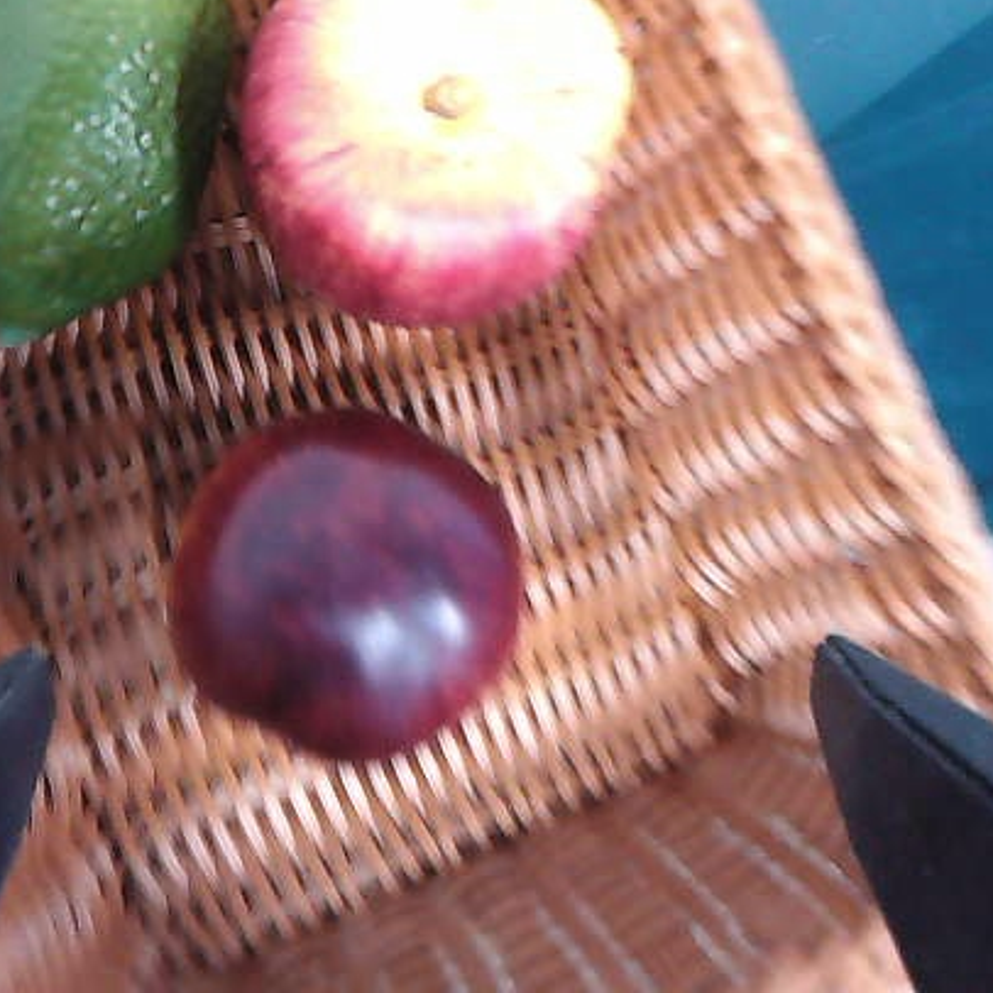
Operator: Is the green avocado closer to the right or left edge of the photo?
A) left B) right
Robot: A
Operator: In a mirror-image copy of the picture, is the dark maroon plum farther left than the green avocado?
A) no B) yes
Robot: B
